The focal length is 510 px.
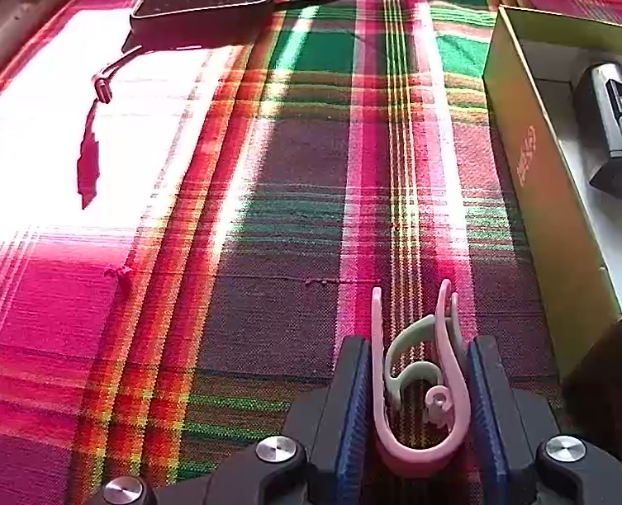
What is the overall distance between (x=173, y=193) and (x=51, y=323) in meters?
0.06

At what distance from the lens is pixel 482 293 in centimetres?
14.3

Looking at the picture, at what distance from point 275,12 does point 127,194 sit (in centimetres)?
13.6

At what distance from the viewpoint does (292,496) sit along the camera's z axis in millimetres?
75

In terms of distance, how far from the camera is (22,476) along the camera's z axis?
4.51 inches

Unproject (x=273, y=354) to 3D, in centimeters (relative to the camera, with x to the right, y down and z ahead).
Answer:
(-1.1, 2.7, 13.6)

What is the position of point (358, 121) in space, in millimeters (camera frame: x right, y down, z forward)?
(18, -51, 192)

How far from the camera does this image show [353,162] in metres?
0.18

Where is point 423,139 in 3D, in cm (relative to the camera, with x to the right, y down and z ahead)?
(4.1, -4.3, 18.4)

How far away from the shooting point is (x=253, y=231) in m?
0.16

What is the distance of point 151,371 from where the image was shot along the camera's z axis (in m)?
0.13

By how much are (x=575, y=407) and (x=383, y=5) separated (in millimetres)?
226

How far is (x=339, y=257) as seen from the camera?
153 millimetres

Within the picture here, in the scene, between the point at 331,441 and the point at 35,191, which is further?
the point at 35,191

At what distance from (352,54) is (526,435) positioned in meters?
0.19

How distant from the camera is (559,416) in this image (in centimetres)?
11.8

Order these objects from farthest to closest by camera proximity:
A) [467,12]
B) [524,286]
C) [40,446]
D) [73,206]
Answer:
[467,12], [73,206], [524,286], [40,446]

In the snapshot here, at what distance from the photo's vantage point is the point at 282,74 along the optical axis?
0.692ft

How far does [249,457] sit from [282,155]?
124 millimetres

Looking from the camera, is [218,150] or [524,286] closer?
[524,286]

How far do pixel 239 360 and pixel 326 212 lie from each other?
0.06 metres

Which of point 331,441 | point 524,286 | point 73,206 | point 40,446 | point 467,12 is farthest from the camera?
point 467,12
